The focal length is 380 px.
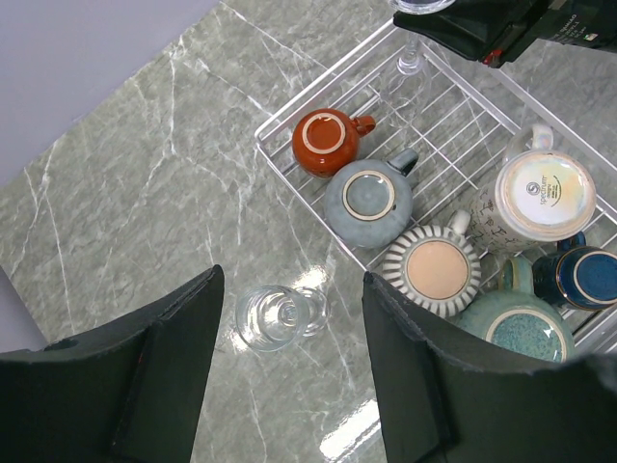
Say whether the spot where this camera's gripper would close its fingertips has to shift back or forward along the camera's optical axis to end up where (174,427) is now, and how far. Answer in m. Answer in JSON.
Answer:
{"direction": "back", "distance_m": 0.051}

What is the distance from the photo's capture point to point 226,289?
0.527 metres

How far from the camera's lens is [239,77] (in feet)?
1.913

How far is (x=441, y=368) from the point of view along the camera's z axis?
0.065m

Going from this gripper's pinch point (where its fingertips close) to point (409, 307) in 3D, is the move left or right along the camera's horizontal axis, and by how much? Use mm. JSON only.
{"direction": "right", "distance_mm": 34}

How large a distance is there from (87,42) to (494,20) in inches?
20.79

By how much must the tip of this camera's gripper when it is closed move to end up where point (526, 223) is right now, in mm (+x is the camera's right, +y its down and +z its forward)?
(204, -27, 188)

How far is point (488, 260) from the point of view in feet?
1.600

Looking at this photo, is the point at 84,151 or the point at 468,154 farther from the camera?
the point at 84,151

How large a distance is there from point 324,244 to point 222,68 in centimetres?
32.5

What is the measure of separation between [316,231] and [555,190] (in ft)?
0.934

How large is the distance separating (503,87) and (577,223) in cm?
27.8

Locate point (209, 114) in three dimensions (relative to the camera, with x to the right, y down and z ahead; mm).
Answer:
(-150, -184, 579)

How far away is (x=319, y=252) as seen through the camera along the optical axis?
0.520m

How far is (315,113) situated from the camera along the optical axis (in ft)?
1.478

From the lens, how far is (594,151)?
0.417m

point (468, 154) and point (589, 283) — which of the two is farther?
point (468, 154)

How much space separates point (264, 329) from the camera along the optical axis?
49.0 cm

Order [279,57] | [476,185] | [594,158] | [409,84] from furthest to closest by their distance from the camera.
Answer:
1. [279,57]
2. [409,84]
3. [476,185]
4. [594,158]

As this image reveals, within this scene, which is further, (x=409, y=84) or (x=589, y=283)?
(x=409, y=84)

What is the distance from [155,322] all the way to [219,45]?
61.0 cm

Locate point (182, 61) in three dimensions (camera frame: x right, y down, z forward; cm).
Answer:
(-20.0, -27.7, 60.2)

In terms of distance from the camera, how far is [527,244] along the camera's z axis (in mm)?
362

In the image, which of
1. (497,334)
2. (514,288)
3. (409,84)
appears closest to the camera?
(497,334)

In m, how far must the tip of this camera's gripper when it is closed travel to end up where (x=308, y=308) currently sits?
0.355

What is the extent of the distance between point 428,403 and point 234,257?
0.480 m

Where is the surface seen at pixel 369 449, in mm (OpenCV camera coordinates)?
(78, 269, 469)
